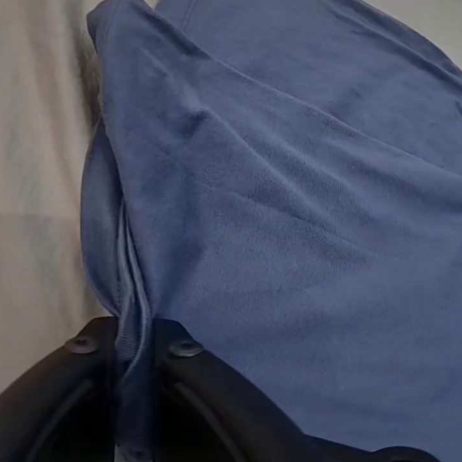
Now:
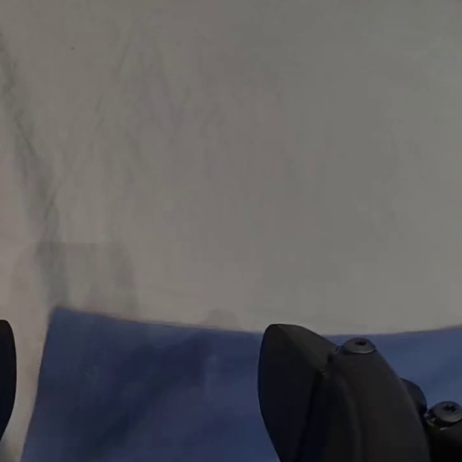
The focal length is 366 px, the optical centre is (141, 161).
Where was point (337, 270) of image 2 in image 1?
[330, 60]
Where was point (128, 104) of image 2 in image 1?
out of view
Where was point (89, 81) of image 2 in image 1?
out of view
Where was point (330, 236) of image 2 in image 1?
[327, 43]
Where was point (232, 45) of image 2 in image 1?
out of view
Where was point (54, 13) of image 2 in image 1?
out of view
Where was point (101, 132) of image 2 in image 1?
out of view
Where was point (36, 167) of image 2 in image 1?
out of view
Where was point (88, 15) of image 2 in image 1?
out of view
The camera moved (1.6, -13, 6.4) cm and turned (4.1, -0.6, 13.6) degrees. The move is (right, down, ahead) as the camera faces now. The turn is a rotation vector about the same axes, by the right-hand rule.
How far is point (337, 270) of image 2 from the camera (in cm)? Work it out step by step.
Same point in image 1: (330, 60)
Lens distortion: too large to triangulate
Estimated depth ~ 15.3 cm
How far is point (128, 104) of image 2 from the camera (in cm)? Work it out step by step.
Same point in image 1: out of view, so can't triangulate
Estimated depth ~ 20.4 cm
